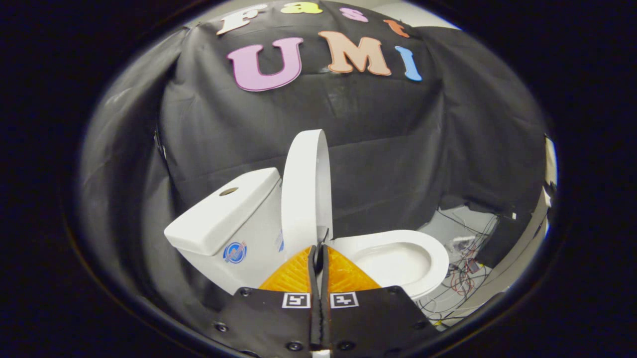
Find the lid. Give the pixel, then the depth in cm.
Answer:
[304, 191], 13.7 cm

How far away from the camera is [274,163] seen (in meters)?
0.615

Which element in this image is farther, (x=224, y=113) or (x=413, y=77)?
(x=413, y=77)

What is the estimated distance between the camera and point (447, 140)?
862mm

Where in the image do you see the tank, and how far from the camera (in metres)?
(224, 211), 0.205 metres

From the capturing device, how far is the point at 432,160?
2.741 ft

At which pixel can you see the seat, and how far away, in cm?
(398, 256), 45.6 cm

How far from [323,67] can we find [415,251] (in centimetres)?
84.8

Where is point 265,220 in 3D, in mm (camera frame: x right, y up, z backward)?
(-113, -80, -304)

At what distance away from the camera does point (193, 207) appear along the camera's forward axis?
0.243 metres

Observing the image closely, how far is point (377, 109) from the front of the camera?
2.076 ft

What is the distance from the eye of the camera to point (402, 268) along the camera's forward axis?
0.412m

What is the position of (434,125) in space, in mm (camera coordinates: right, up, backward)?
(694, 427, -771)

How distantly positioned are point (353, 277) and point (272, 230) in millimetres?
274

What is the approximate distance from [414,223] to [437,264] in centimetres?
68.6

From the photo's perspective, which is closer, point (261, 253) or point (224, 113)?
point (261, 253)

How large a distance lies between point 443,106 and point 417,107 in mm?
335

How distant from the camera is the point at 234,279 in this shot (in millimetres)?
188

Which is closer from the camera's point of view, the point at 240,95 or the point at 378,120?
the point at 240,95

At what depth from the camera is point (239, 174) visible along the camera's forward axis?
57.7 centimetres
